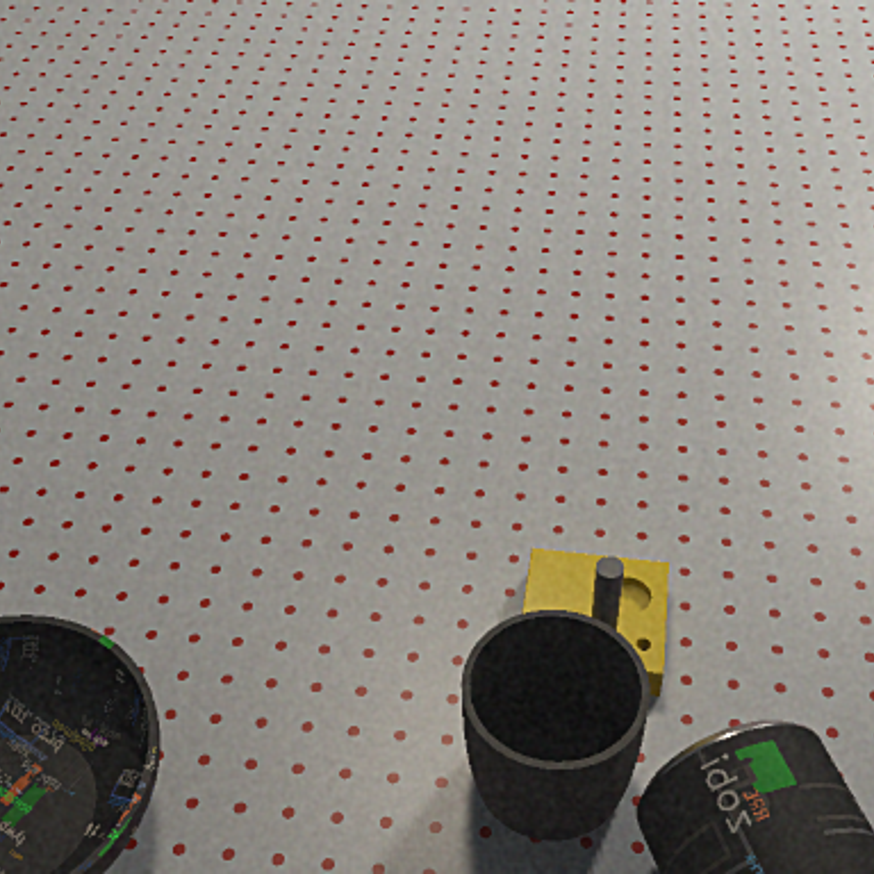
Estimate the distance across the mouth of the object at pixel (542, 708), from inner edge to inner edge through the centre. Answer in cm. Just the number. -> 6.4
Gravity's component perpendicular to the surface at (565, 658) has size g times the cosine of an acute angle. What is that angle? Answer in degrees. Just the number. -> 87
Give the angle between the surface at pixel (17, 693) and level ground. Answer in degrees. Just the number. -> 41
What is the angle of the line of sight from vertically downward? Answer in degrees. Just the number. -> 45
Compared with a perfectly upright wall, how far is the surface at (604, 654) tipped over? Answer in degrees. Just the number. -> 1
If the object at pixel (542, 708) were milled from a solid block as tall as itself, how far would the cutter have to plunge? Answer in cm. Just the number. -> 6.0
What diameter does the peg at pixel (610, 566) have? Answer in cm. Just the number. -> 1.1
